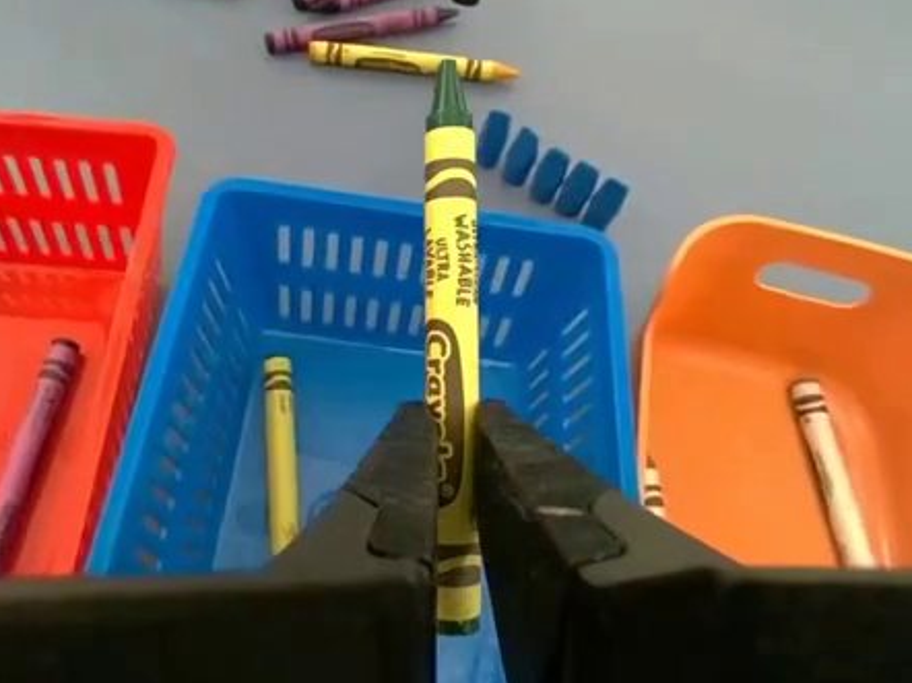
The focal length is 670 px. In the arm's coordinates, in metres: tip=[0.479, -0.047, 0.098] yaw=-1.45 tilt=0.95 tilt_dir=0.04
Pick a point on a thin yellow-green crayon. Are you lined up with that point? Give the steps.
Thin yellow-green crayon: at (452, 139)
Spot straight below the gripper: (390, 582)
Error right in the image ≈ -0.004 m
Error up in the image ≈ 0.041 m
Image right, in the arm's axes = (cos(yaw), sin(yaw)) = (cos(-1.45), sin(-1.45)) = (0.121, -0.993)
Image up, in the arm's axes = (-sin(yaw), cos(yaw)) = (0.993, 0.121)
Move = error right * image right + error up * image up = -0.004 * (0.121, -0.993) + 0.041 * (0.993, 0.121) = (0.040, 0.009) m
Target = tip + move = (0.479, -0.047) + (0.040, 0.009) = (0.519, -0.038) m
Length of the move = sqrt(0.040^2 + 0.009^2) = 0.041 m
Lined up (within 0.02 m)? 0.041 >= 0.02, so no
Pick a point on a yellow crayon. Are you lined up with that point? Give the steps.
Yellow crayon: at (337, 54)
Spot straight below the gripper: (390, 582)
Error right in the image ≈ -0.025 m
Error up in the image ≈ 0.211 m
Image right, in the arm's axes = (cos(yaw), sin(yaw)) = (cos(-1.45), sin(-1.45)) = (0.121, -0.993)
Image up, in the arm's axes = (-sin(yaw), cos(yaw)) = (0.993, 0.121)
Move = error right * image right + error up * image up = -0.025 * (0.121, -0.993) + 0.211 * (0.993, 0.121) = (0.206, 0.050) m
Target = tip + move = (0.479, -0.047) + (0.206, 0.050) = (0.685, 0.003) m
Length of the move = sqrt(0.206^2 + 0.050^2) = 0.212 m
Lined up (within 0.02 m)? 0.212 >= 0.02, so no
